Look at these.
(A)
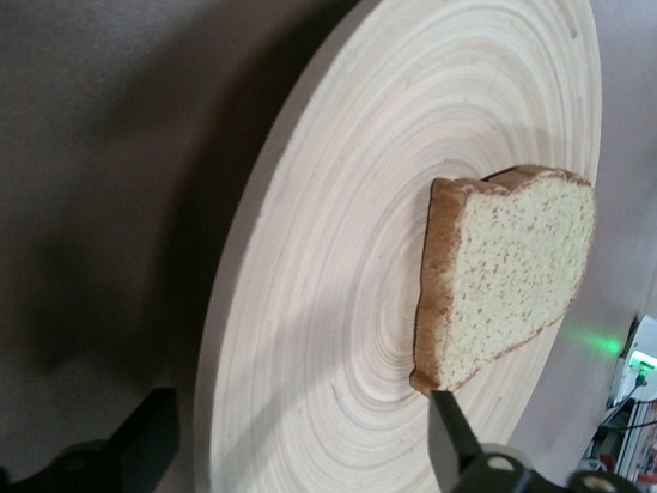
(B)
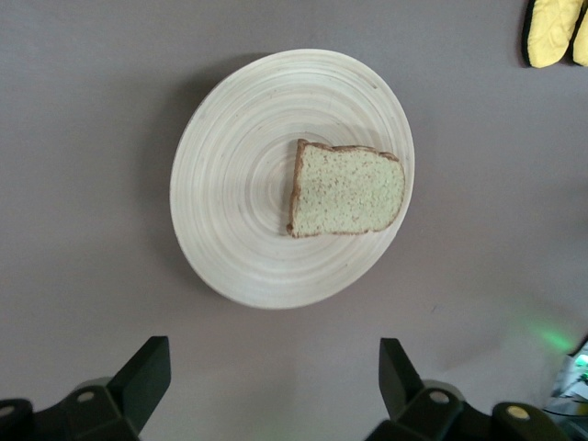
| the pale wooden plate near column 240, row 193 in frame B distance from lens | 407 mm |
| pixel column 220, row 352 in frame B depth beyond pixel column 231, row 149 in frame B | 113 mm |
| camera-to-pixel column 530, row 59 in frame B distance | 512 mm |
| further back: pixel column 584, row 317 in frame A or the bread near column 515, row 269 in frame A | pixel column 584, row 317 in frame A |
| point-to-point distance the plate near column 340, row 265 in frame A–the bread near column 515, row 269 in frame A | 125 mm |
